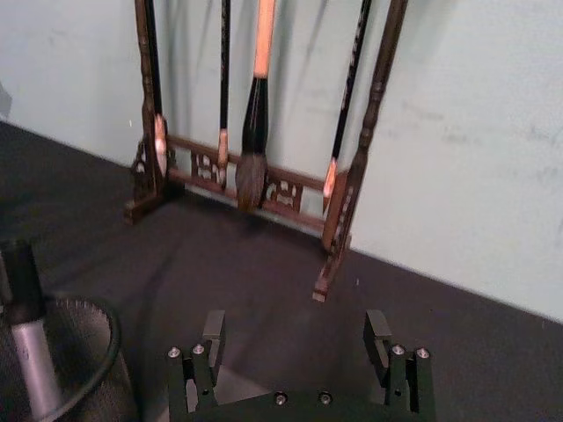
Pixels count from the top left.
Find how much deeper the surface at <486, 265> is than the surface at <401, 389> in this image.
Roughly 238 millimetres
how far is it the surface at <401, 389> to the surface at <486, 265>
Roughly 295 millimetres
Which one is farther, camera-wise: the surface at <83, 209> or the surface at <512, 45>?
The surface at <83, 209>
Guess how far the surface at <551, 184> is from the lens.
Roughly 304 millimetres
